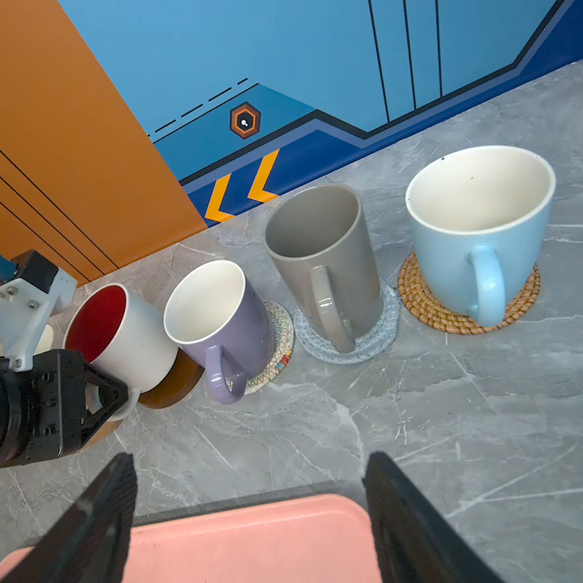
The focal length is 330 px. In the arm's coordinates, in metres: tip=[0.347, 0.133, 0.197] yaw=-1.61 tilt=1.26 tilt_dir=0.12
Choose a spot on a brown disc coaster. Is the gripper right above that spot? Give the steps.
Brown disc coaster: pixel (423, 304)
Going straight down, the gripper lands at: (375, 548)
Offset right in the picture ≈ 0.086 m
Offset up in the picture ≈ 0.161 m
Picture right, in the arm's axes = (cos(yaw), sin(yaw)) = (cos(-1.61), sin(-1.61)) = (-0.039, -0.999)
Picture up, in the arm's axes = (-sin(yaw), cos(yaw)) = (0.999, -0.039)
Move = offset right × picture right + offset up × picture up = 0.086 × (-0.039, -0.999) + 0.161 × (0.999, -0.039) = (0.157, -0.092) m
Goal = tip + move = (0.347, 0.133) + (0.157, -0.092) = (0.504, 0.041) m
Length of the move = √(0.157² + (-0.092)²) = 0.182 m
Lined up (within 0.02 m)? 0.182 ≥ 0.02, so no
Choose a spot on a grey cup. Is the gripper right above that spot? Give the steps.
Grey cup: pixel (316, 237)
Going straight down, the gripper lands at: (375, 548)
Offset right in the picture ≈ 0.015 m (as if seen from straight overhead; perspective puts the point's pixel left of the landing spot)
Offset up in the picture ≈ 0.207 m
Picture right, in the arm's axes = (cos(yaw), sin(yaw)) = (cos(-1.61), sin(-1.61)) = (-0.039, -0.999)
Picture up, in the arm's axes = (-sin(yaw), cos(yaw)) = (0.999, -0.039)
Move = offset right × picture right + offset up × picture up = 0.015 × (-0.039, -0.999) + 0.207 × (0.999, -0.039) = (0.206, -0.023) m
Goal = tip + move = (0.347, 0.133) + (0.206, -0.023) = (0.553, 0.110) m
Length of the move = √(0.206² + (-0.023)²) = 0.207 m
Lined up (within 0.02 m)? 0.207 ≥ 0.02, so no
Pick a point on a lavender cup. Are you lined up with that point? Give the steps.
Lavender cup: pixel (213, 338)
Going straight down, the gripper lands at: (375, 548)
Offset right in the picture ≈ -0.083 m
Offset up in the picture ≈ 0.127 m
Picture right, in the arm's axes = (cos(yaw), sin(yaw)) = (cos(-1.61), sin(-1.61)) = (-0.039, -0.999)
Picture up, in the arm's axes = (-sin(yaw), cos(yaw)) = (0.999, -0.039)
Move = offset right × picture right + offset up × picture up = -0.083 × (-0.039, -0.999) + 0.127 × (0.999, -0.039) = (0.130, 0.078) m
Goal = tip + move = (0.347, 0.133) + (0.130, 0.078) = (0.477, 0.211) m
Length of the move = √(0.130² + 0.078²) = 0.152 m
Lined up (within 0.02 m)? 0.152 ≥ 0.02, so no
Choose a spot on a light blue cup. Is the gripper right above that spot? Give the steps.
Light blue cup: pixel (478, 199)
Going straight down, the gripper lands at: (375, 548)
Offset right in the picture ≈ 0.142 m
Offset up in the picture ≈ 0.188 m
Picture right, in the arm's axes = (cos(yaw), sin(yaw)) = (cos(-1.61), sin(-1.61)) = (-0.039, -0.999)
Picture up, in the arm's axes = (-sin(yaw), cos(yaw)) = (0.999, -0.039)
Move = offset right × picture right + offset up × picture up = 0.142 × (-0.039, -0.999) + 0.188 × (0.999, -0.039) = (0.182, -0.149) m
Goal = tip + move = (0.347, 0.133) + (0.182, -0.149) = (0.529, -0.016) m
Length of the move = √(0.182² + (-0.149)²) = 0.235 m
Lined up (within 0.02 m)? 0.235 ≥ 0.02, so no
